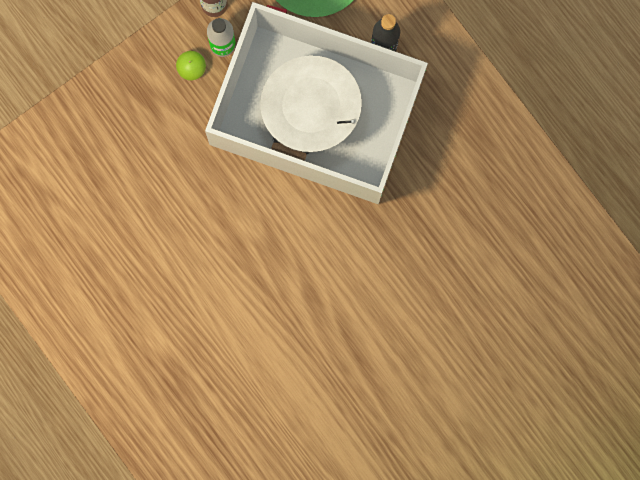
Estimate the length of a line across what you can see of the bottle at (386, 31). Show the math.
Actual size ≈ 5.8 cm
Endpoints: (373, 28), (399, 34)
Size in pixels = √((399 − 373)² + (34 − 28)²) = 27 px
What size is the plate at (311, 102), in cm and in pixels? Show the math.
Actual size ≈ 21.7 cm
Endpoints: (276, 138), (345, 68)
Size in pixels = √((345 − 276)² + (138 − 68)²) = 98 px
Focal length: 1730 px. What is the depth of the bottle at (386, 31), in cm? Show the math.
Depth = focal length × actual size / size in pixels = 1730 × 5.8 / 27 = 371.6 cm
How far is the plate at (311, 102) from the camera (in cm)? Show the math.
Depth = focal length × actual size / size in pixels = 1730 × 21.7 / 98 = 383.1 cm
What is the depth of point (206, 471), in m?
3.782
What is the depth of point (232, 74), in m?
3.747
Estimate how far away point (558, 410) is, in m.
3.804
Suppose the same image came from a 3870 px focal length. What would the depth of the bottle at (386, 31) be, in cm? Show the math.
Depth = focal length × actual size / size in pixels = 3870 × 5.8 / 27 = 831.3 cm
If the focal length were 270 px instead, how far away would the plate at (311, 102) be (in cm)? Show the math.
Depth = focal length × actual size / size in pixels = 270 × 21.7 / 98 = 59.8 cm
